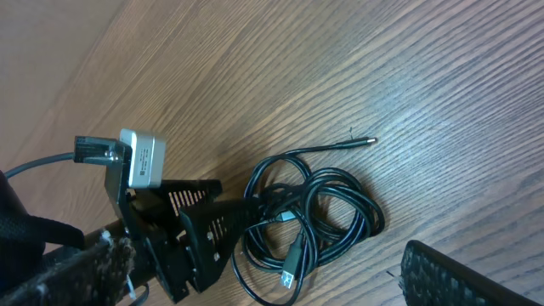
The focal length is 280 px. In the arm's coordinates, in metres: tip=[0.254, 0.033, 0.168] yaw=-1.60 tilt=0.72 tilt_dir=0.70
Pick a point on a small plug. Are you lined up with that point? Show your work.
Small plug: pixel (291, 264)
Where the gripper would land, going straight down: (364, 208)
Offset right in the image ≈ -0.066 m
Offset up in the image ≈ -0.055 m
Image right, in the arm's axes = (cos(yaw), sin(yaw)) = (cos(-1.60), sin(-1.60)) = (-0.029, -1.000)
Image up, in the arm's axes = (-sin(yaw), cos(yaw)) = (1.000, -0.029)
Move = offset right · image right + offset up · image up = -0.066 · (-0.029, -1.000) + (-0.055) · (1.000, -0.029) = (-0.053, 0.068) m
New position = tip + move = (0.254, 0.033) + (-0.053, 0.068) = (0.201, 0.101) m
Distance to move = √((-0.053)² + 0.068²) = 0.086 m
Lined up (within 0.02 m)? 0.086 ≥ 0.02, so no
